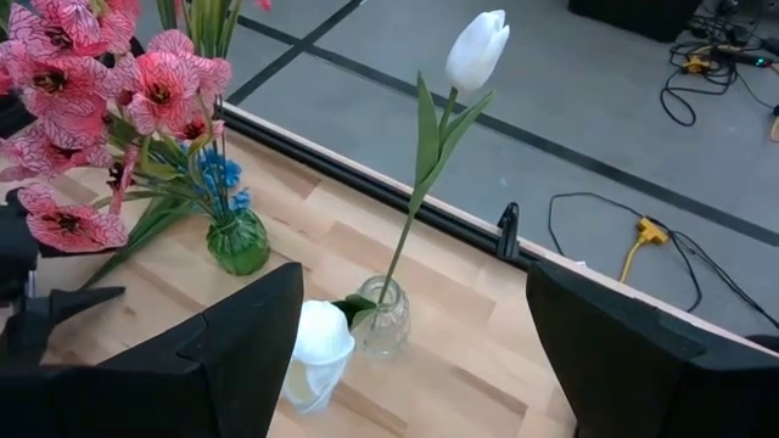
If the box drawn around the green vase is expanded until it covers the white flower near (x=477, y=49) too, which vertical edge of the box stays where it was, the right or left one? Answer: Left
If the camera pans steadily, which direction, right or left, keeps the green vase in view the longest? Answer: Left
